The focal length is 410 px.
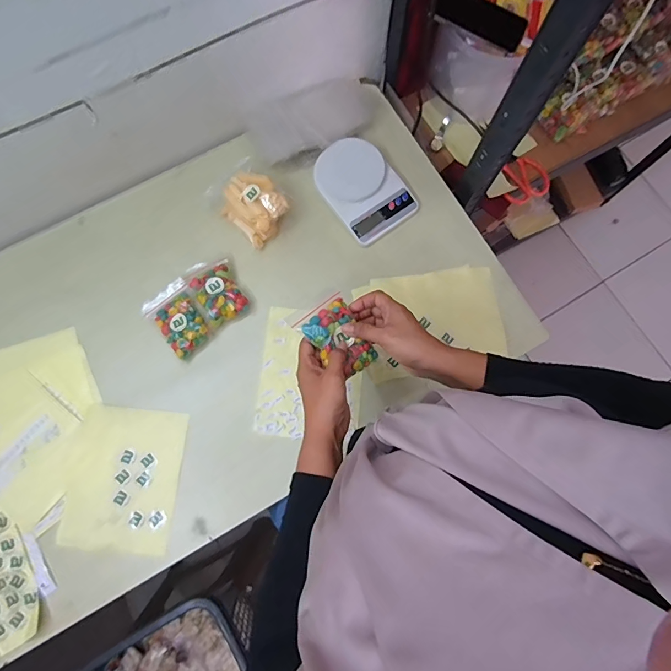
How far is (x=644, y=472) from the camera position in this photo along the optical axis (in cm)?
18.6

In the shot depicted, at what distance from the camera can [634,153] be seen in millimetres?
1449

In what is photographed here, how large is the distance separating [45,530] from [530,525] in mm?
699

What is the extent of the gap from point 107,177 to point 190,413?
43.3 centimetres

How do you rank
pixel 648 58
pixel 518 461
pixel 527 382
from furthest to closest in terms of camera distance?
pixel 648 58
pixel 527 382
pixel 518 461

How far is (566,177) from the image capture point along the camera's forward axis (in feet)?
4.440

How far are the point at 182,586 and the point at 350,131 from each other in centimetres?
129.8

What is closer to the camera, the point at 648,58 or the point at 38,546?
the point at 38,546

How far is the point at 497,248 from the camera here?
1.371 metres

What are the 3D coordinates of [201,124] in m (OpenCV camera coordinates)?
(-0.230, -0.362, 0.709)

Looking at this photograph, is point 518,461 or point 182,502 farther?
point 182,502

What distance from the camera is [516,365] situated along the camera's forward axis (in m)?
0.479

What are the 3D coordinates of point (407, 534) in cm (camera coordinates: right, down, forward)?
(4.5, 12.2, 25.4)

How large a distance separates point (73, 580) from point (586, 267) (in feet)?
5.464

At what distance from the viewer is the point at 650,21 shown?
2.759 ft

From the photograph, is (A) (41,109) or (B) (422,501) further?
(A) (41,109)

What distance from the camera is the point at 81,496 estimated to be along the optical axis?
632 mm

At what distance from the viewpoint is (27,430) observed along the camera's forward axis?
654 mm

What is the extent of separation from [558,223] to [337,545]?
1.475 metres

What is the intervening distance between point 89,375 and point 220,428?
0.237 meters

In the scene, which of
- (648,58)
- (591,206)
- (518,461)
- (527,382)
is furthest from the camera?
(591,206)

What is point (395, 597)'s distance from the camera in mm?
224

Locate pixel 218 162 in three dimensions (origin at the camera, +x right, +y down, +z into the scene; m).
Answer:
(-0.217, -0.321, 0.765)
